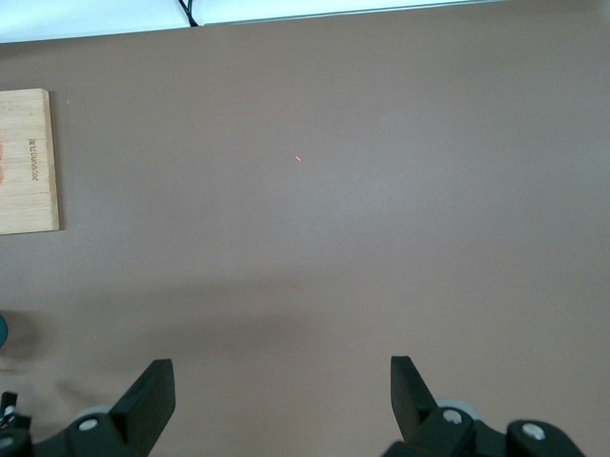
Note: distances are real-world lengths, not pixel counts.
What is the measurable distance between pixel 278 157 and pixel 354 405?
43.2 centimetres

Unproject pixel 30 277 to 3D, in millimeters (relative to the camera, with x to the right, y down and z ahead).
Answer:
(-472, 81, 623)

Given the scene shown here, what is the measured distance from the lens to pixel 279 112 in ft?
2.023

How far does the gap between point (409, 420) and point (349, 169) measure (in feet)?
1.706

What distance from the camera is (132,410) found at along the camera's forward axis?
114 mm

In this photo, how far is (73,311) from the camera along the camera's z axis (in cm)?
62.2

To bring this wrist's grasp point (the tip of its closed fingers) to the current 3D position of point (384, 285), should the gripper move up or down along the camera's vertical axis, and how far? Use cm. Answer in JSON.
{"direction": "down", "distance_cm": 3.2}

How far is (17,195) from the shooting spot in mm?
607

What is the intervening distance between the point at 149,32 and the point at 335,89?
1.084 feet

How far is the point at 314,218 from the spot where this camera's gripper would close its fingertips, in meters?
0.459

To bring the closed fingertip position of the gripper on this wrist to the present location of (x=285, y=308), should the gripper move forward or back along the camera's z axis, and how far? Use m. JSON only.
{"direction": "forward", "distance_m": 0.452}

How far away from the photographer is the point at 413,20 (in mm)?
612

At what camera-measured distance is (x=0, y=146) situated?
1.988ft

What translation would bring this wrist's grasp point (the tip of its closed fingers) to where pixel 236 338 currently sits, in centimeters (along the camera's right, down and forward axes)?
(-10.7, 12.2, 45.3)

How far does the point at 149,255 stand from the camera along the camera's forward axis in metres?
0.620

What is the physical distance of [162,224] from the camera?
2.032ft

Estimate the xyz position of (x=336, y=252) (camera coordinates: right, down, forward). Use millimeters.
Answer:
(49, 38, 615)

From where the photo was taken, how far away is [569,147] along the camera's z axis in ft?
1.996

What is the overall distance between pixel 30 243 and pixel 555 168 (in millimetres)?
895

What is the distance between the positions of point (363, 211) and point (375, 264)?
0.292 ft

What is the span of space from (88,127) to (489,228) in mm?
697

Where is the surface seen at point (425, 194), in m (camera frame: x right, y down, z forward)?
(0.196, -0.059, 0.612)
